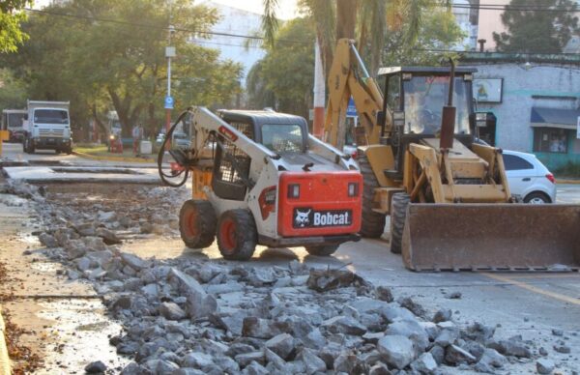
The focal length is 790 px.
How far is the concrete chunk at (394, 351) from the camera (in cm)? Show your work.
Edges: (378, 350), (415, 350)
True size: about 29.3 cm
Size in the image = 415 - 378 = 37 px
Depth = focal length * true size / size in the image = 790 * 29.3 / 37 = 625.6 cm
